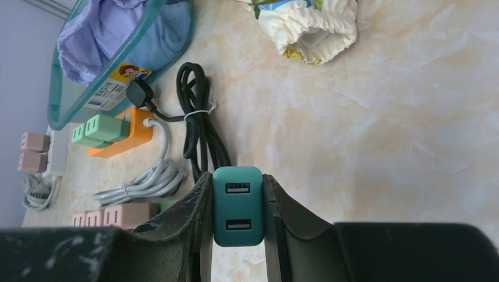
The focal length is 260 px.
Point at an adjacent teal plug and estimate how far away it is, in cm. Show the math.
Position in the image: (108, 128)
Endpoints: (86, 123), (129, 133)
Apparent size = sqrt((129 - 86)^2 + (133 - 123)^2) = 44 px
Physical size: about 5.9 cm
Depth = focal length * physical size / apparent size = 260 * 5.9 / 44 = 34.9 cm
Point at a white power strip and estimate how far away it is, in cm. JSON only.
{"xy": [61, 155], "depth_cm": 60.2}
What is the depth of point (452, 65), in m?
0.176
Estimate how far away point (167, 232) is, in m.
0.067
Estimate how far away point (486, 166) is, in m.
0.157
